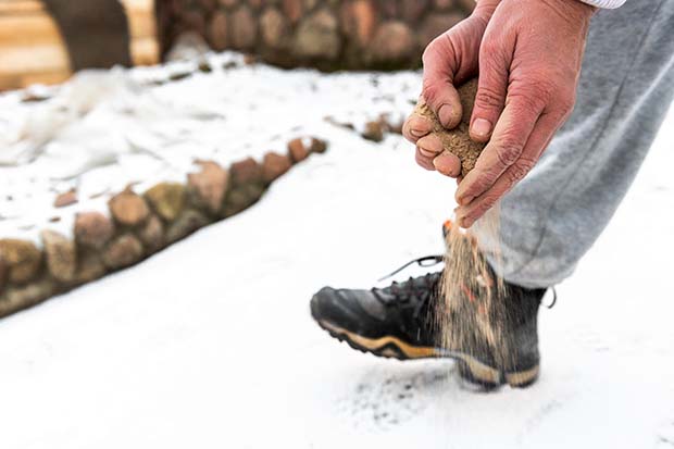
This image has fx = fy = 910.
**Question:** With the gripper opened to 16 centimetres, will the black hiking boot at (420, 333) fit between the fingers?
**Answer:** yes

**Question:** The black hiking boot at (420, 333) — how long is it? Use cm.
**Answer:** 28.9

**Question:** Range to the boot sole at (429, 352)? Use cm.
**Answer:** 115.5

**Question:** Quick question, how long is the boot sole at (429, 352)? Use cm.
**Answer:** 27.6

